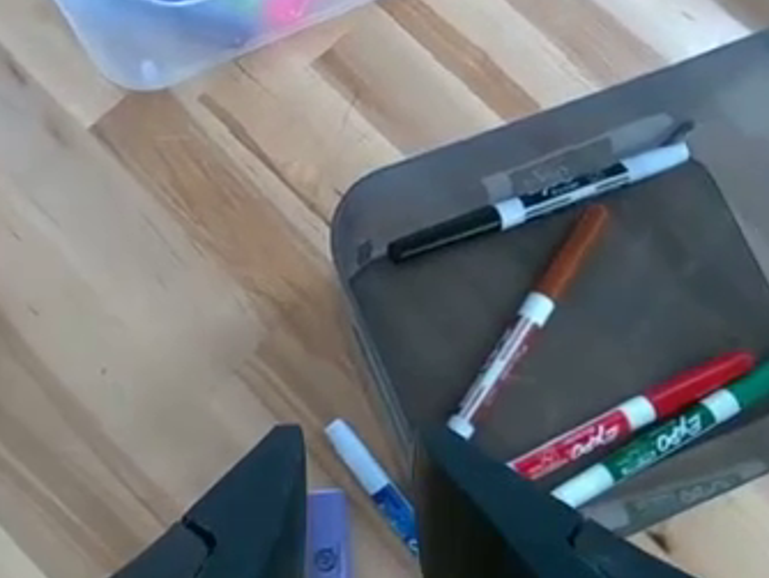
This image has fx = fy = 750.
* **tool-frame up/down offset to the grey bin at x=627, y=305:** Down: 45 mm
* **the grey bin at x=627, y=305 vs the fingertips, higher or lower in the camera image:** Higher
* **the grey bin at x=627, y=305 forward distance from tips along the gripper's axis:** 197 mm
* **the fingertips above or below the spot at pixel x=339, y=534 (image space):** Above
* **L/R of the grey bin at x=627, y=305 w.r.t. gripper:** Right
